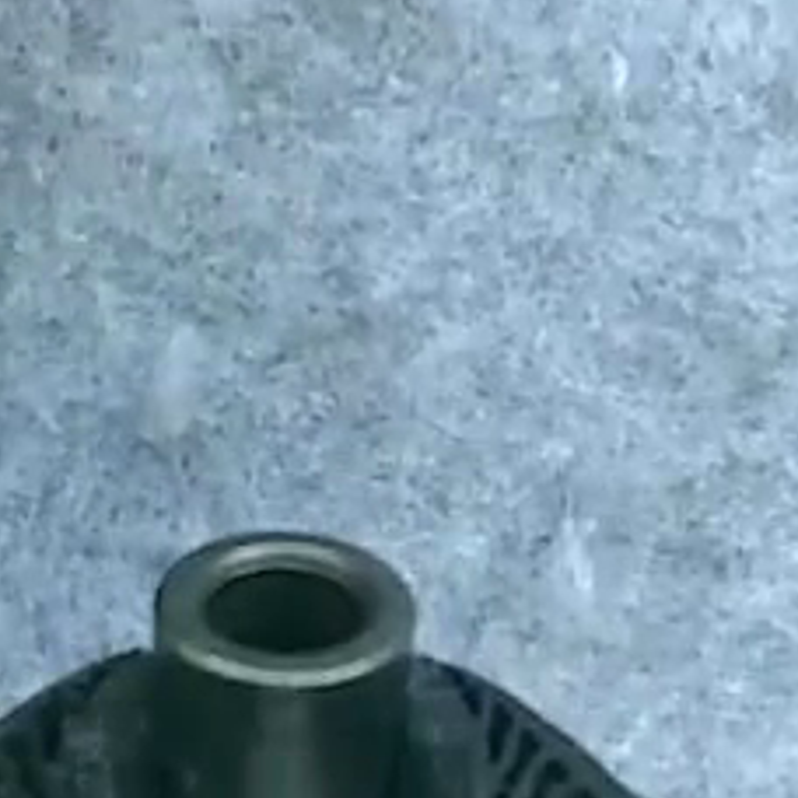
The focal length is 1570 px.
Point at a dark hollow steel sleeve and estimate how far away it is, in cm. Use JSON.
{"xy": [313, 691], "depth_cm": 10.6}
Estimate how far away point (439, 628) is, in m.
0.159
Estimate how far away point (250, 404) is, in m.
0.161
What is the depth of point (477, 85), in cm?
16.3
